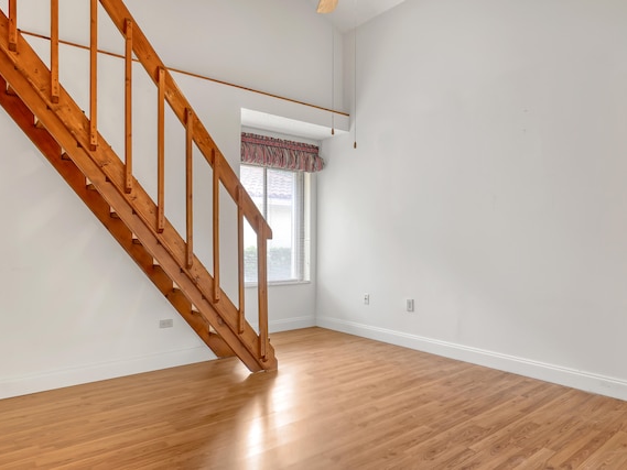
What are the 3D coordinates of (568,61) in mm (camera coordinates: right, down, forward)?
(1973, -1350, 3487)

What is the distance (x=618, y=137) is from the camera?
3.21m

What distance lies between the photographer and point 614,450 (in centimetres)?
244

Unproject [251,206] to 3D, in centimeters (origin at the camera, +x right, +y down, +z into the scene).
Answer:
(-51, -24, 369)

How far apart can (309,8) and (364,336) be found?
3893 mm

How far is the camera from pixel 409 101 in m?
4.68

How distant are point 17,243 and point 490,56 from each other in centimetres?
416

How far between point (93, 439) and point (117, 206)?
4.63ft

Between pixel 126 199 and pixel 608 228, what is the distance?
3391 millimetres

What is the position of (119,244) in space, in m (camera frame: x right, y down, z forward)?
(-1.61, 0.08, 3.67)

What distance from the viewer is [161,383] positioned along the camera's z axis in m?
3.47

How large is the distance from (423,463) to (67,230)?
299 centimetres

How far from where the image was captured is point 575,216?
11.3 feet

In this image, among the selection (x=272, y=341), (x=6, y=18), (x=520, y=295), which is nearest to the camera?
(x=6, y=18)

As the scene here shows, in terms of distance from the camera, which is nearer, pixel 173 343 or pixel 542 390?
pixel 542 390

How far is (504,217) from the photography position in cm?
387

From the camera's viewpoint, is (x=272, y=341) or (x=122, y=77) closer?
(x=122, y=77)

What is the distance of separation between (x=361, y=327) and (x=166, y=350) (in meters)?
2.23

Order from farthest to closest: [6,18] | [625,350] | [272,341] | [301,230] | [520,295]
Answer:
[301,230] > [272,341] > [520,295] > [625,350] > [6,18]

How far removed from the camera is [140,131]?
3.82 m

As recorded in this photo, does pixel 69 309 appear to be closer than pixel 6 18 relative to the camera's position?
No

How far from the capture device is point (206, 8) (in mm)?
4399

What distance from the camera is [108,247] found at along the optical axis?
3615mm
